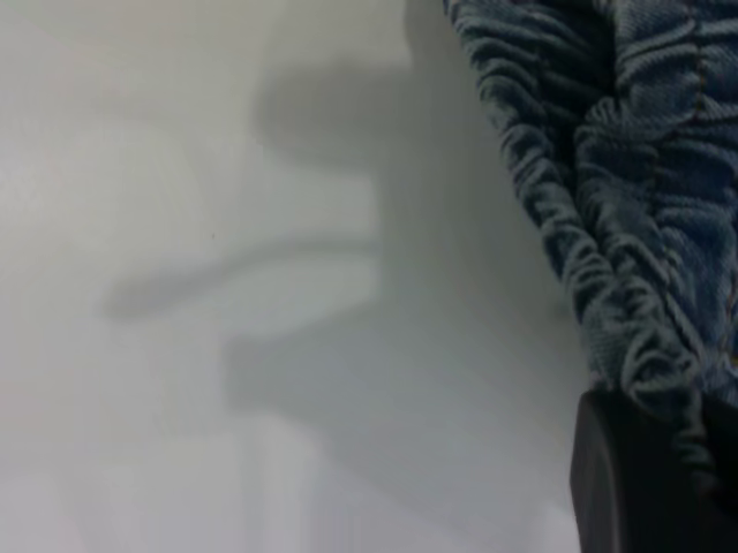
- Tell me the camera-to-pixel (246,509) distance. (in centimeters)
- 20.2 cm
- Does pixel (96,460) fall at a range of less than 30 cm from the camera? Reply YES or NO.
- YES
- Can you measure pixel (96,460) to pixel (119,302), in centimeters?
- 4.5 cm
